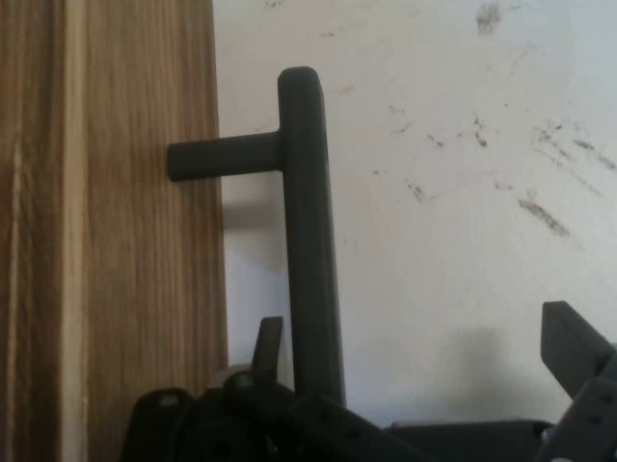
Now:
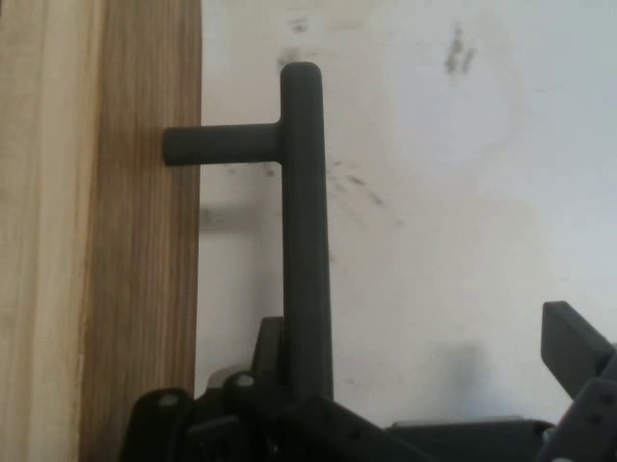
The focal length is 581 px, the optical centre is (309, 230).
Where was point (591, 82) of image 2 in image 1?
out of view
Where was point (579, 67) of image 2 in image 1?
out of view
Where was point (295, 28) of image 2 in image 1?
out of view
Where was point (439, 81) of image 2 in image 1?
out of view
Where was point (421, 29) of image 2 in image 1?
out of view
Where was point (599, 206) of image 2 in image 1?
out of view
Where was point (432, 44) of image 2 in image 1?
out of view
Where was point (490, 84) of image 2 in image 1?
out of view
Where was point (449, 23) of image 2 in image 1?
out of view
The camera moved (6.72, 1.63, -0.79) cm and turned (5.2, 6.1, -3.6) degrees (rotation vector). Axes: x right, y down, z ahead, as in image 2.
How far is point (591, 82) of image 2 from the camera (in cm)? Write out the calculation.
In image 1: out of view, so can't triangulate
Estimated depth ~ 27.3 cm
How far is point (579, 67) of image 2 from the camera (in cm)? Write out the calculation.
In image 1: out of view, so can't triangulate
Estimated depth ~ 27.5 cm
